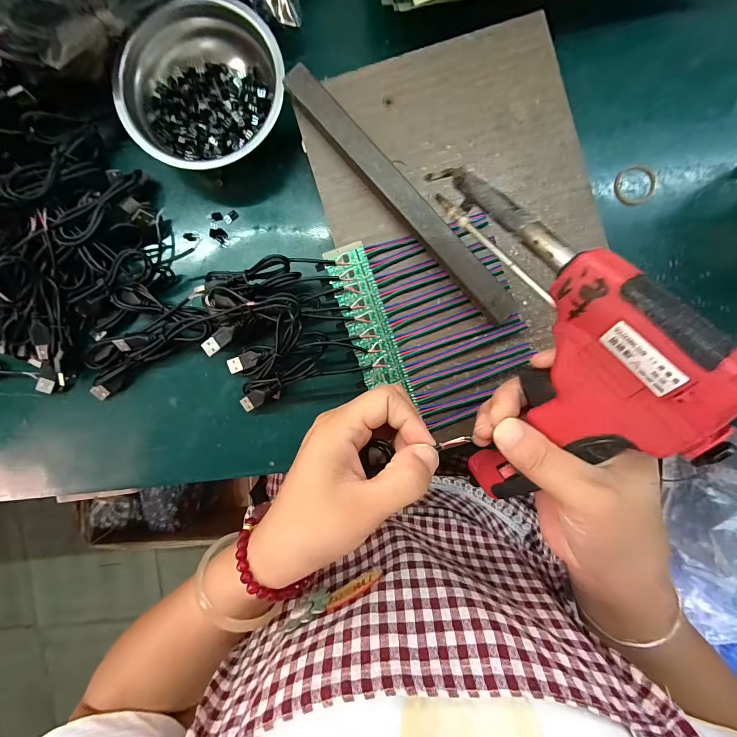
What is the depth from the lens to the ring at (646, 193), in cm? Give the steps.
Edge pixels: (612, 186), (657, 186)
True span parallel to the image plane ≈ 3.8 cm
Span in the image = 657 − 612 = 45 px
Focal length ≈ 340 px
Depth = focal length × true span ÷ span in the image = 340 × 3.8 ÷ 45 = 28.7 cm
